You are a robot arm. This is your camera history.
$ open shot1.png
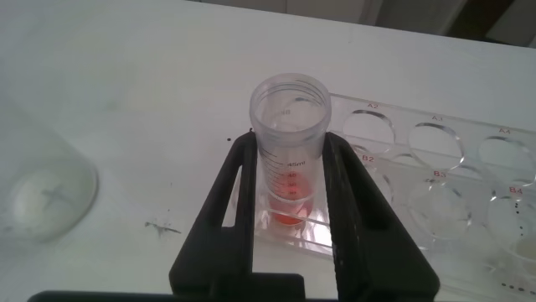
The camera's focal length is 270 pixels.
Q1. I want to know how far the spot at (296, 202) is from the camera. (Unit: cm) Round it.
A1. I'd say 15 centimetres.

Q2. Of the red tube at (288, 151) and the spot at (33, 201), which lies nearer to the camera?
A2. The red tube at (288, 151) is nearer the lens.

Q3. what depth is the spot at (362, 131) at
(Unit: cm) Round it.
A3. It's 23 centimetres away.

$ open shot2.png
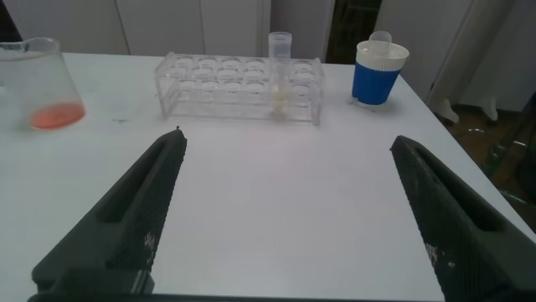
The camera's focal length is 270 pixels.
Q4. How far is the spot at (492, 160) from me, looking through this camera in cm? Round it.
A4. I'd say 103 centimetres.

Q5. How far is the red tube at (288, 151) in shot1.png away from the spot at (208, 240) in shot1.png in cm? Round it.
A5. Straight line: 6 centimetres.

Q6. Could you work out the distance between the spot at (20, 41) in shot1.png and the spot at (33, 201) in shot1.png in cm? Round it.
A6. 20 centimetres

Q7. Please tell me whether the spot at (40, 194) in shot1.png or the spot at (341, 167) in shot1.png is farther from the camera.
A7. The spot at (40, 194) in shot1.png is further.

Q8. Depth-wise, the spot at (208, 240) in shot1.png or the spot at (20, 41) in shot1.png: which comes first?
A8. The spot at (208, 240) in shot1.png sits closer.

